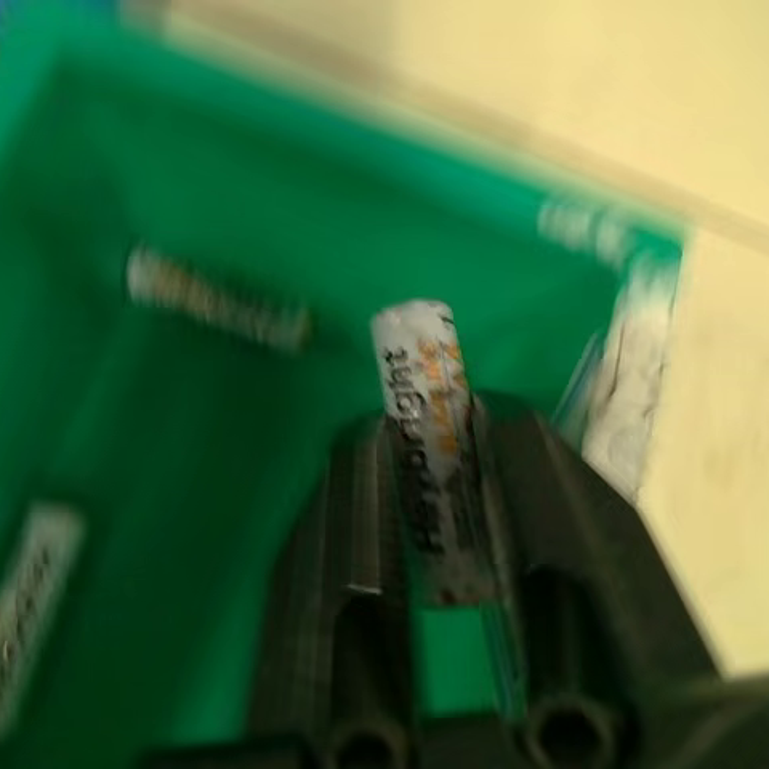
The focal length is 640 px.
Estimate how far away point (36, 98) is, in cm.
10.6
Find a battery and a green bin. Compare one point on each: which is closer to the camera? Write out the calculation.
Battery: at (428, 399), depth ≈ 9.7 cm
Green bin: at (122, 399), depth ≈ 16.1 cm
Comparison: 9.7 < 16.1
Closer: battery
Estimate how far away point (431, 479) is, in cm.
9.6
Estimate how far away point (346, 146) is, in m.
0.110
